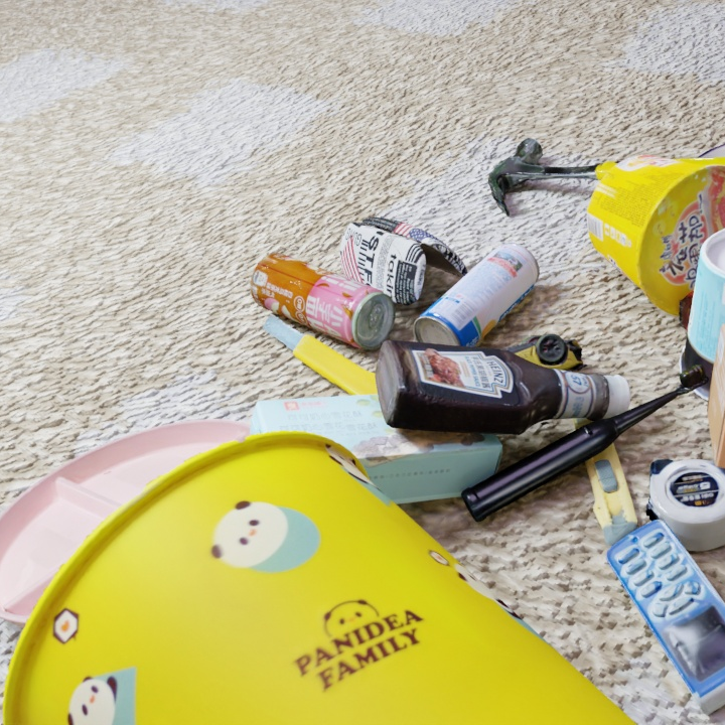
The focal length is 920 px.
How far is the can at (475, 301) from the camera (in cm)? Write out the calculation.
Opposite edges: (425, 342), (527, 249)
Physical size across the view ~ 12.8 cm
Size in the image = sqrt((527 - 425)**2 + (342 - 249)**2) = 138 px
Distance = focal length * physical size / size in the image = 920 * 12.8 / 138 = 85.3 cm
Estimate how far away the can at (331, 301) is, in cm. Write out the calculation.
Opposite edges: (254, 270), (391, 328)
Physical size across the view ~ 14.3 cm
Size in the image = sqrt((391 - 254)**2 + (328 - 270)**2) = 149 px
Distance = focal length * physical size / size in the image = 920 * 14.3 / 149 = 88.3 cm
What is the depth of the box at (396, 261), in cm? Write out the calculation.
Opposite edges: (359, 222), (460, 276)
Physical size across the view ~ 11.4 cm
Size in the image = sqrt((460 - 359)**2 + (276 - 222)**2) = 115 px
Distance = focal length * physical size / size in the image = 920 * 11.4 / 115 = 91.2 cm
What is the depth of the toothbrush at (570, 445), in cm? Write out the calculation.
Opposite edges: (467, 509), (707, 376)
Physical size across the view ~ 20.7 cm
Size in the image = sqrt((707 - 467)**2 + (509 - 376)**2) = 274 px
Distance = focal length * physical size / size in the image = 920 * 20.7 / 274 = 69.5 cm
